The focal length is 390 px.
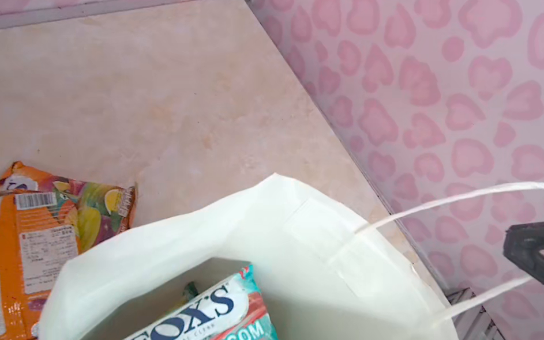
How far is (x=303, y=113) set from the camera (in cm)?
72.7

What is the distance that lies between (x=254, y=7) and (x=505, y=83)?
537 millimetres

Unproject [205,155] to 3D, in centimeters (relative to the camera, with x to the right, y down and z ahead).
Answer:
(-9.6, -1.9, 60.6)

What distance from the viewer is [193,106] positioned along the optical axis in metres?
0.636

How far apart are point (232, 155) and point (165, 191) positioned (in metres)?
0.118

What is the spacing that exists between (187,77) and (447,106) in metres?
0.429

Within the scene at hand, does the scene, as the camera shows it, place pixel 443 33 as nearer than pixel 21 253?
No

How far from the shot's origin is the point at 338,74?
0.766 m

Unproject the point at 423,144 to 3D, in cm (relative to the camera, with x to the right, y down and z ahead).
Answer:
(27.8, -4.3, 68.1)

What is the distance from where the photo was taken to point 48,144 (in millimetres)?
526

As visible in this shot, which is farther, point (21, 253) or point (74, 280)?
point (21, 253)

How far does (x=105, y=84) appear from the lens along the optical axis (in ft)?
1.951

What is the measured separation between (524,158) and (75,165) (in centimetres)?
63.7

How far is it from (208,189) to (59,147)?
0.188m

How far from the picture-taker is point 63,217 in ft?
1.453

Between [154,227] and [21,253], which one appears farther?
[21,253]

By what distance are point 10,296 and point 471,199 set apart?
2.147 ft

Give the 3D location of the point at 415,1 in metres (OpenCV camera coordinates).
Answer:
(0.230, -0.248, 0.603)

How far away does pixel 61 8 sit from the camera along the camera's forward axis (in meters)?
0.637

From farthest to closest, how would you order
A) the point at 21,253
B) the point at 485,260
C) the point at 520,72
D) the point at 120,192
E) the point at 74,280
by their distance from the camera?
the point at 485,260, the point at 520,72, the point at 120,192, the point at 21,253, the point at 74,280

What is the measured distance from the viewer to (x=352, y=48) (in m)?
0.721

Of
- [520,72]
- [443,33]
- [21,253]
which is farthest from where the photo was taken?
[443,33]

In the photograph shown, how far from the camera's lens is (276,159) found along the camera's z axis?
0.656 meters
